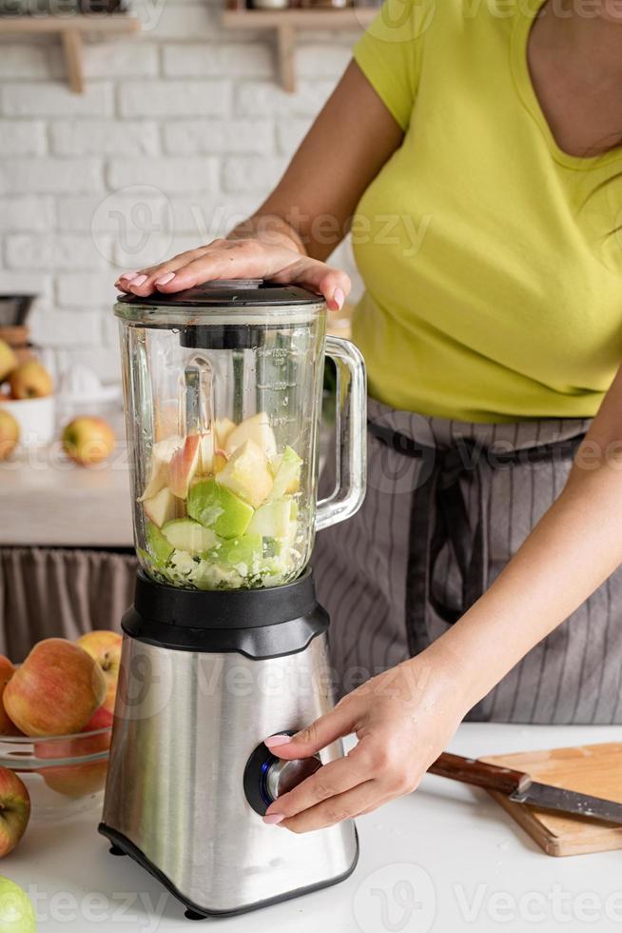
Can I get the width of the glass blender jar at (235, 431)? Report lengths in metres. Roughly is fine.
0.15 metres
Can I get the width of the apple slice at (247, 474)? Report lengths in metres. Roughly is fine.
0.03 metres
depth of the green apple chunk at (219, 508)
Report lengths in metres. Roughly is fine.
1.01 metres
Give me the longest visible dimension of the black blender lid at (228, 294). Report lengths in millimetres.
123 millimetres
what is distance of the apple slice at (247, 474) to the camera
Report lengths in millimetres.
1013 millimetres
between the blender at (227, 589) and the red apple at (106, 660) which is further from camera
the red apple
